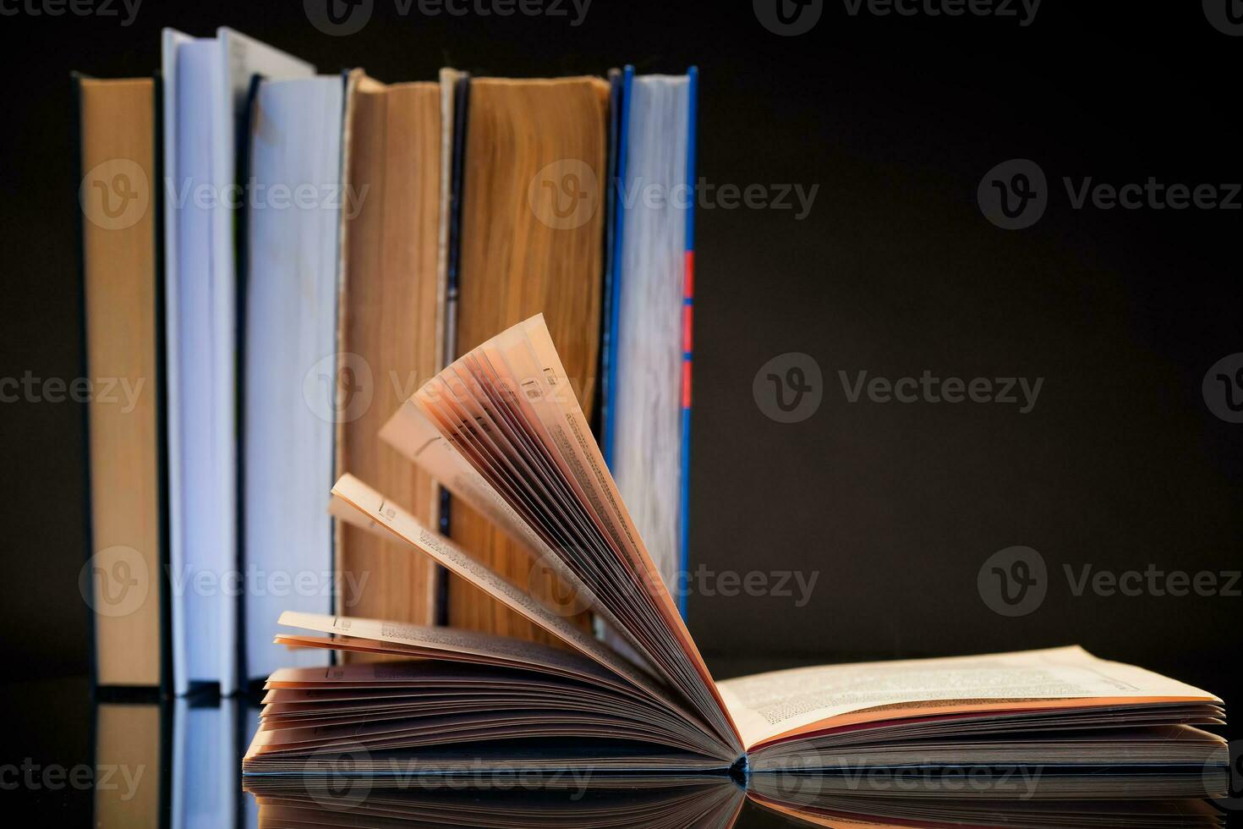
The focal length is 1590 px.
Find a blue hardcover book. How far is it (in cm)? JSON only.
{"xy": [650, 312], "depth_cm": 55.7}
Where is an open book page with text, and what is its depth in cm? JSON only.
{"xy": [936, 689], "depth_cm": 49.1}
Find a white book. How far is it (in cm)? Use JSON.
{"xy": [206, 337], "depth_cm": 55.4}
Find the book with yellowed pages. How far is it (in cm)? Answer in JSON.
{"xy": [388, 323], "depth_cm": 55.8}
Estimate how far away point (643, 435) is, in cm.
55.7
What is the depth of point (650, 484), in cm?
55.7
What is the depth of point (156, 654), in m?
0.566
